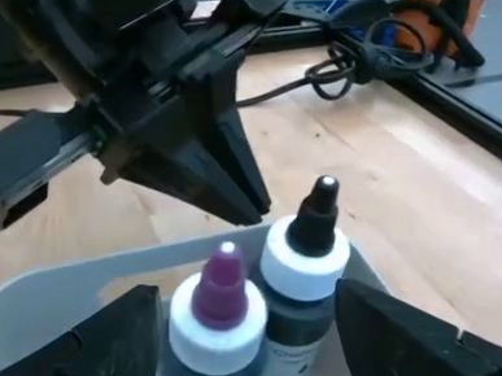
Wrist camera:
**Question:** To wedge a folded napkin into the gap between the purple-capped bottle at (x=214, y=349) and the black-tipped bottle at (x=298, y=272), which side of the purple-capped bottle at (x=214, y=349) should it go against, from the camera's view: left or right?
A) right B) left
**Answer:** A)

**Question:** If the photo were flipped upside down, which of the purple-capped bottle at (x=214, y=349) or the black-tipped bottle at (x=298, y=272) would end up nearer the top edge?
A) the purple-capped bottle B) the black-tipped bottle
**Answer:** A)

**Question:** If the black-tipped bottle at (x=298, y=272) is struck on the side facing away from the purple-capped bottle at (x=214, y=349), which way does it get knocked from the camera's view, right or left?
A) left B) right
**Answer:** A)

